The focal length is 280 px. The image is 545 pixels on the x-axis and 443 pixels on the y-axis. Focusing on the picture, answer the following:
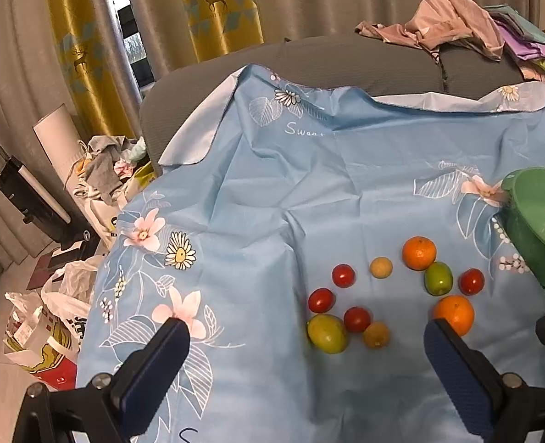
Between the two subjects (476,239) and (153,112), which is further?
(153,112)

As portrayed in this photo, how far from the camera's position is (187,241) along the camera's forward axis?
0.406 metres

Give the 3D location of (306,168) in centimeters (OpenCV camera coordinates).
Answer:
(5.8, -9.3, 48.1)

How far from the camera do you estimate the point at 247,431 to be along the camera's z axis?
0.698 ft

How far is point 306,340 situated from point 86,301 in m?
0.581

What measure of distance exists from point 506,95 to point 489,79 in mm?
66

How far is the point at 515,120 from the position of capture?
1.490ft

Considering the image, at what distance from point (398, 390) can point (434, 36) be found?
0.734m

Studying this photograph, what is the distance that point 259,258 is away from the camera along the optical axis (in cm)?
35.0

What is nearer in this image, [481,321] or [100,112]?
[481,321]

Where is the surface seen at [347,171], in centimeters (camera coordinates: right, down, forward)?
(12.6, -8.8, 46.4)

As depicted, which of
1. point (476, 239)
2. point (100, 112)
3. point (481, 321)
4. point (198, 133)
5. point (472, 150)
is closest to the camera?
point (481, 321)

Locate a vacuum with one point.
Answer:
(30,198)

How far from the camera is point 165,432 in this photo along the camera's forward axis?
21.9 cm

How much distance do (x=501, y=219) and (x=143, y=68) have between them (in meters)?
1.250

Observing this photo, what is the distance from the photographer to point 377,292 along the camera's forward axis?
0.979 ft

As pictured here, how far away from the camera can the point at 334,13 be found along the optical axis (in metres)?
0.808

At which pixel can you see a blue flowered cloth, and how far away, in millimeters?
(309,179), 435 millimeters

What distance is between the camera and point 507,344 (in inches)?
7.19
